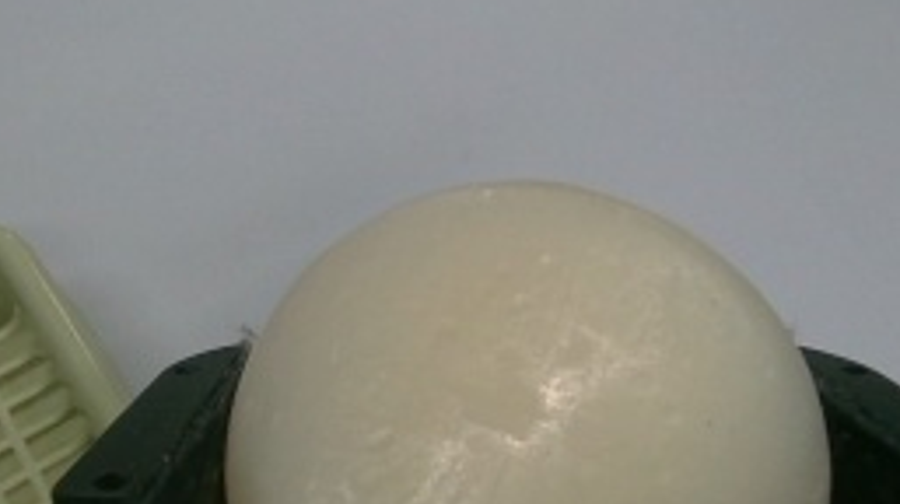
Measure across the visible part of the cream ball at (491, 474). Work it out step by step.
Real span ≈ 6.0 cm
Edge pixels: (229, 474), (828, 474)
Span in the image = 828 - 229 = 599 px
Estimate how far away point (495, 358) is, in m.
0.073
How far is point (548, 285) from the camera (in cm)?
7.6
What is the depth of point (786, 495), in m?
0.071
